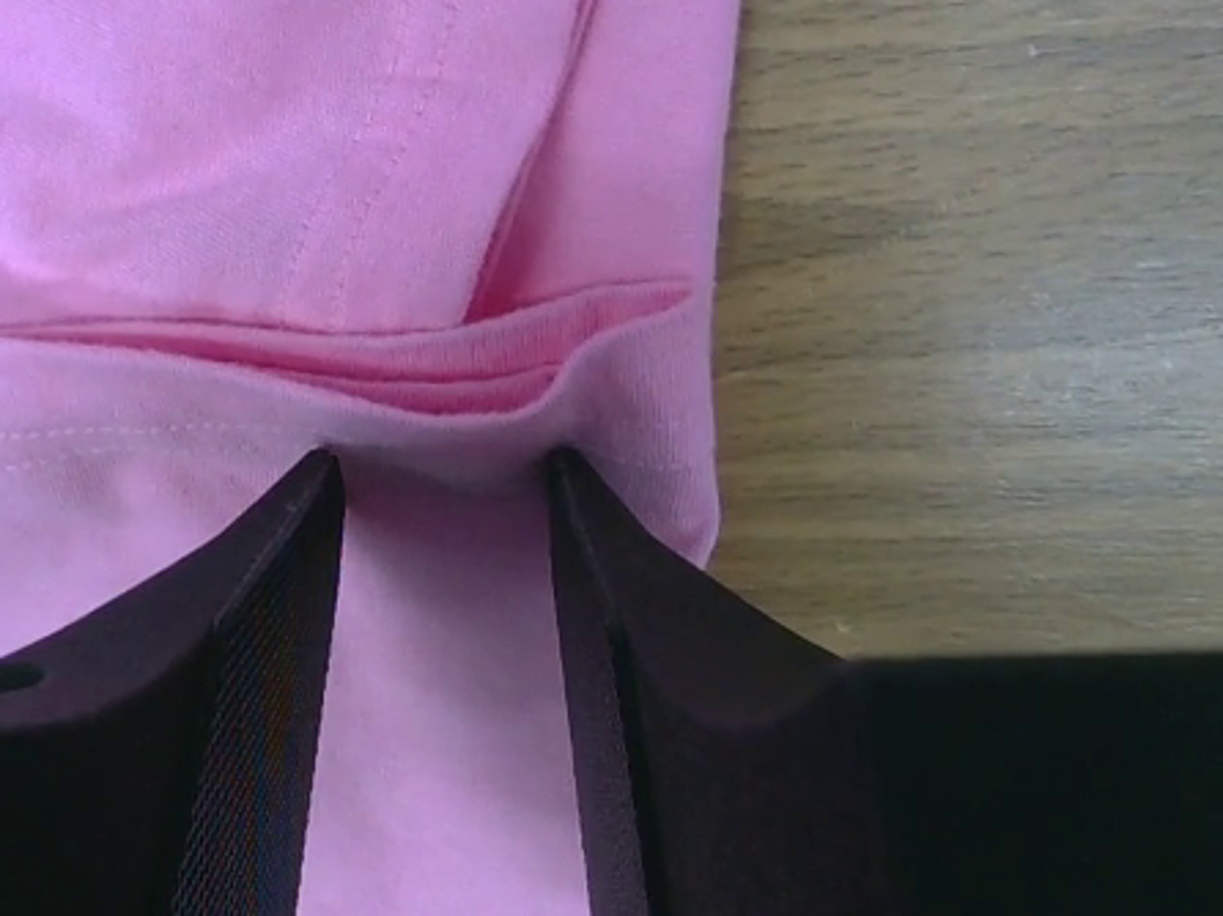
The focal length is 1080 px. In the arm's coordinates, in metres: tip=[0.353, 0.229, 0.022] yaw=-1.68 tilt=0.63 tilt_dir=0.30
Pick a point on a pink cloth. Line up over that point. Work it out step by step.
Pink cloth: at (152, 83)
Where the gripper would land: (440, 477)
Offset right in the image ≈ -0.038 m
Offset up in the image ≈ 0.053 m
Image right, in the arm's axes = (cos(yaw), sin(yaw)) = (cos(-1.68), sin(-1.68)) = (-0.109, -0.994)
Image up, in the arm's axes = (-sin(yaw), cos(yaw)) = (0.994, -0.109)
Move = offset right × image right + offset up × image up = -0.038 × (-0.109, -0.994) + 0.053 × (0.994, -0.109) = (0.057, 0.032) m
Goal = tip + move = (0.353, 0.229) + (0.057, 0.032) = (0.410, 0.261) m
Distance to move = √(0.057² + 0.032²) = 0.065 m
Lined up before moving (within 0.02 m)? 0.065 ≥ 0.02, so no
